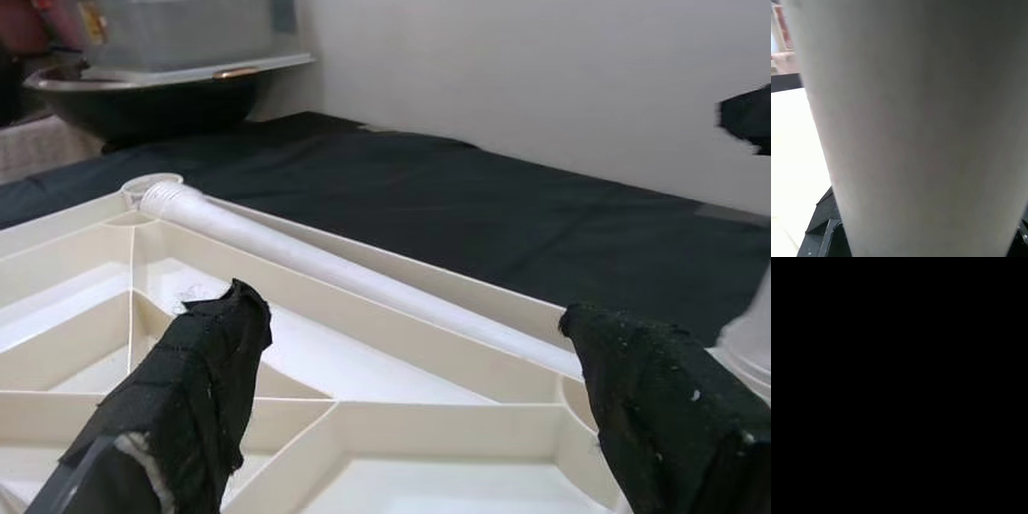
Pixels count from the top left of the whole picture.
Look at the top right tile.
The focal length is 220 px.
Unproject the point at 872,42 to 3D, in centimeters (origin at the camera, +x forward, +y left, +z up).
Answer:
(3.6, 0.5, 1.5)

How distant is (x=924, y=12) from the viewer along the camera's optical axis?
3.4 cm

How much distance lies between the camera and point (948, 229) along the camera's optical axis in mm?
56

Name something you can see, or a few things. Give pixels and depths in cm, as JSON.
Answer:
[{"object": "leg", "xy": [922, 124], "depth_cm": 4.1}]

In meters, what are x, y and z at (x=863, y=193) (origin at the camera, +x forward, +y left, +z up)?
(0.053, 0.009, -0.016)

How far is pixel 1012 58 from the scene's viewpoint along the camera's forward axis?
3.7 centimetres

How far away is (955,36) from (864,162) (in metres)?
0.031

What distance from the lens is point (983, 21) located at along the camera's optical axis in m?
0.034

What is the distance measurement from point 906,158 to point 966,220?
2.5 cm

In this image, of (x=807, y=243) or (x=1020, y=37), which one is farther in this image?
(x=807, y=243)

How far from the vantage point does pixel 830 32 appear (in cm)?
3.7

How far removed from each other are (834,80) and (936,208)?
0.121 feet

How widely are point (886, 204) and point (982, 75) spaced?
0.118ft

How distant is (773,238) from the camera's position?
0.205m

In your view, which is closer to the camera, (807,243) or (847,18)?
(847,18)

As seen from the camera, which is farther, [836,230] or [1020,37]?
[836,230]

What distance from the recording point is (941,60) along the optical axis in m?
0.036

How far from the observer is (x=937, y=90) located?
1.52 inches
